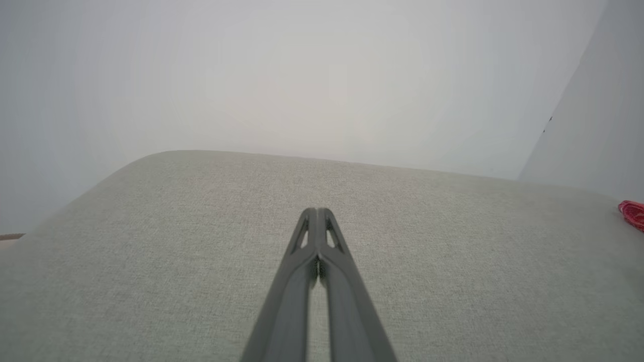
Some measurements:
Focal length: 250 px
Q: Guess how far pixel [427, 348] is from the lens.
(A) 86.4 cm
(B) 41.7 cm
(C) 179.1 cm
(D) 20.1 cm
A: (D) 20.1 cm
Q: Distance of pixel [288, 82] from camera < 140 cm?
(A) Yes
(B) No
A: (A) Yes
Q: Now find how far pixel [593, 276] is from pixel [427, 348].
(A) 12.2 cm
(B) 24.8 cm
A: (B) 24.8 cm
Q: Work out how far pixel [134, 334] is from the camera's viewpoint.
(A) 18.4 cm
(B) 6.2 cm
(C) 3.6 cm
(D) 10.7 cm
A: (A) 18.4 cm
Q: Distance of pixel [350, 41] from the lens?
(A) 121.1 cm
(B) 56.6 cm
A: (B) 56.6 cm
